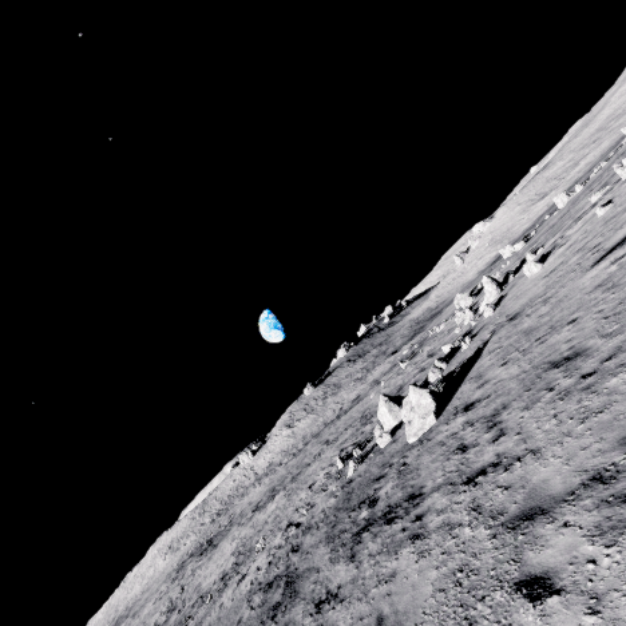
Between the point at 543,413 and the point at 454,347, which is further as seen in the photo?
the point at 454,347

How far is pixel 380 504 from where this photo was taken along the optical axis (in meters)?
10.6

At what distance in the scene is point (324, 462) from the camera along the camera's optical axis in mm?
29606

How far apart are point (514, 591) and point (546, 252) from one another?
20.6 m

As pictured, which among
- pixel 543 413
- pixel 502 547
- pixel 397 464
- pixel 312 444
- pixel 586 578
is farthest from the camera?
pixel 312 444

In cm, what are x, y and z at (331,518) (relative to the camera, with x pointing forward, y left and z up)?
(1393, -59, -692)

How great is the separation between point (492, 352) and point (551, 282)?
327cm

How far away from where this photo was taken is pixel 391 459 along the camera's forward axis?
1379cm

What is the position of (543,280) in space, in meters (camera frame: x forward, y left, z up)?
(16.49, -8.52, 1.13)

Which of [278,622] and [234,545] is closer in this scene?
[278,622]

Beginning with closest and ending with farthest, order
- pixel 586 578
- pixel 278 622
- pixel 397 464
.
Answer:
pixel 586 578 < pixel 278 622 < pixel 397 464

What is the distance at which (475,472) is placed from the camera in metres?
7.40

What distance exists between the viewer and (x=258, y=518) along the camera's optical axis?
33623 millimetres

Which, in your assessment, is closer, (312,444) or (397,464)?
(397,464)

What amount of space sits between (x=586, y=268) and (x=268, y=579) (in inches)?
543

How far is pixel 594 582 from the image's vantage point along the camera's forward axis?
356 cm

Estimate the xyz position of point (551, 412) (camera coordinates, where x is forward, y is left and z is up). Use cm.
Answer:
(687, -375, -160)

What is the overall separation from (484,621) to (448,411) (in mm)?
8703

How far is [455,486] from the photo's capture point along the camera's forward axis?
7649 mm

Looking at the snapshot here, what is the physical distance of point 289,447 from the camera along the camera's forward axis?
72.9 metres

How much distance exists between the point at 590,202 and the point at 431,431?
51.1 ft

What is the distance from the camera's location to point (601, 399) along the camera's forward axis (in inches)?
234

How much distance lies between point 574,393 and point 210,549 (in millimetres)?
48590
